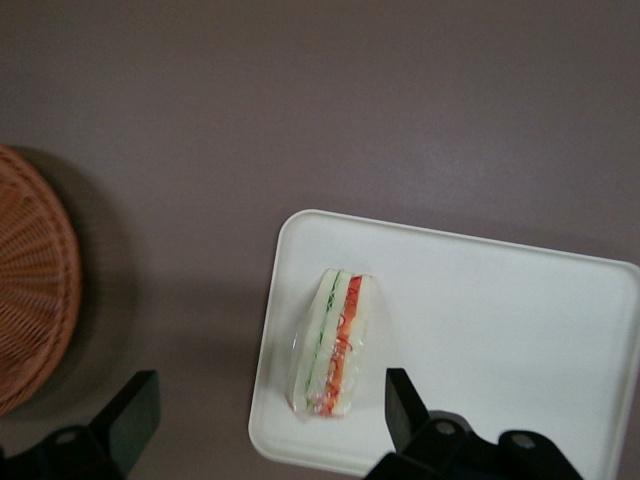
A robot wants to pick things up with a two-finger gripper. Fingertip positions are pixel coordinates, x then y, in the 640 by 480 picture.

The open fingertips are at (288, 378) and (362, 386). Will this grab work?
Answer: Yes

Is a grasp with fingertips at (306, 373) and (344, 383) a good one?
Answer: No

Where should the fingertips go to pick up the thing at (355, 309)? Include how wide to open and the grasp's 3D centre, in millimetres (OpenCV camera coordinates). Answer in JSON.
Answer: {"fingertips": [[290, 368], [361, 388]], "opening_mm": 65, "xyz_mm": [2, 118, 343]}

